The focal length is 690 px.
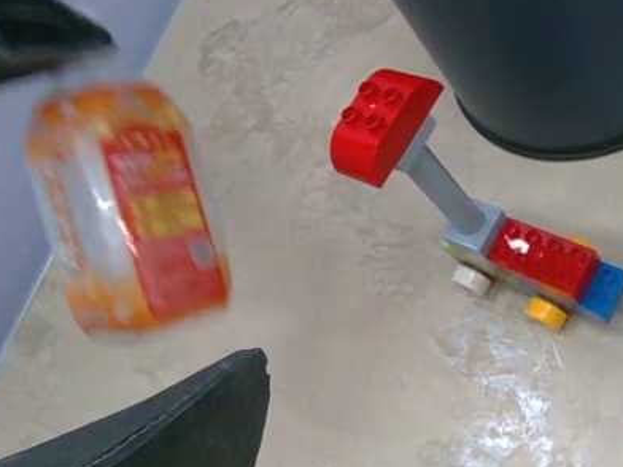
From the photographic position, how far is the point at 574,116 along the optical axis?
0.445m

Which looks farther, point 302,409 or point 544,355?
point 302,409

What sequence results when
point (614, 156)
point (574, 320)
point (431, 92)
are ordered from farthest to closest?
point (614, 156) > point (574, 320) > point (431, 92)

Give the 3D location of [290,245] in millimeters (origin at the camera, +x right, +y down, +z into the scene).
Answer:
(-16, 11, 623)

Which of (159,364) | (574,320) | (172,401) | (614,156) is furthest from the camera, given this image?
(159,364)

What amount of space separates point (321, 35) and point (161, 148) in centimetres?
33.6

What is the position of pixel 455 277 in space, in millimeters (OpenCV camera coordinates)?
(104, 31, 490)

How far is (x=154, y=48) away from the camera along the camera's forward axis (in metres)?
0.931

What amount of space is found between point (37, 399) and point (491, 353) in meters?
0.477

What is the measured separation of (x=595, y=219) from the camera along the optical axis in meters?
0.464

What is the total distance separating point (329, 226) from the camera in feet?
1.987

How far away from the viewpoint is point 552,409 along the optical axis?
0.429 metres

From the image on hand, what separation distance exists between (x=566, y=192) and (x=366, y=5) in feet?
1.017

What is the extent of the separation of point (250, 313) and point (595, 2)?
15.00 inches

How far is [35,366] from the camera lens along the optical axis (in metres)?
0.758

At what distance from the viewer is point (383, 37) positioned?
2.164ft

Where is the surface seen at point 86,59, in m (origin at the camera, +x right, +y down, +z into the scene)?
(-0.127, -0.100, 0.446)

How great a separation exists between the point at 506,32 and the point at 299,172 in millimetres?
296

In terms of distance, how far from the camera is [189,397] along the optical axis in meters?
0.115

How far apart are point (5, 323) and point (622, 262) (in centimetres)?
68.6

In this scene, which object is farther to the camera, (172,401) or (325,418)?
(325,418)

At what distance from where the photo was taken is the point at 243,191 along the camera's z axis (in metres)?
0.684

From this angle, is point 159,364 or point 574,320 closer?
point 574,320
